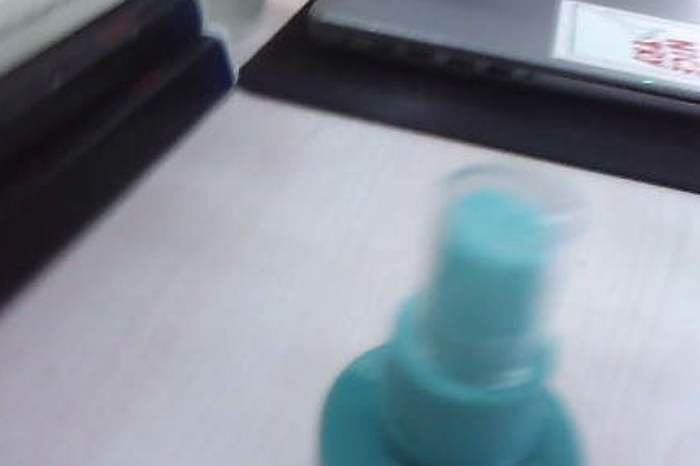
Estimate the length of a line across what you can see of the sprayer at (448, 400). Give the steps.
Actual size ≈ 4.3 cm
Edges: (328, 390), (568, 410)
Apparent size = √((568 - 328)² + (410 - 390)²) = 241 px
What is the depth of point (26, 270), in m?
0.24
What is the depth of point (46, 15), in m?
0.27
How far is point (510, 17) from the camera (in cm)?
41.7
